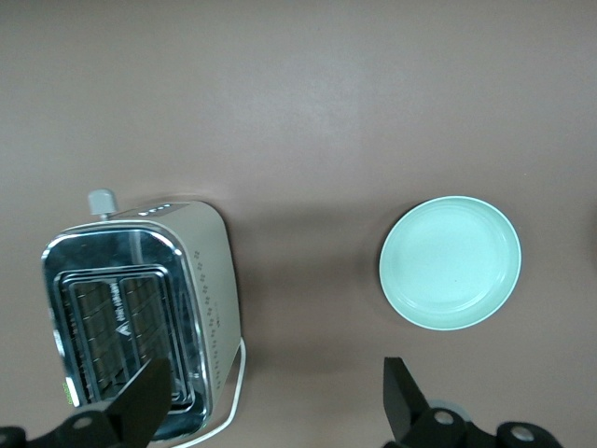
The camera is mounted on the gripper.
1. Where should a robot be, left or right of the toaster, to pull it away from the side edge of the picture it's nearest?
right
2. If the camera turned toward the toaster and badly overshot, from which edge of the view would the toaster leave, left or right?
right
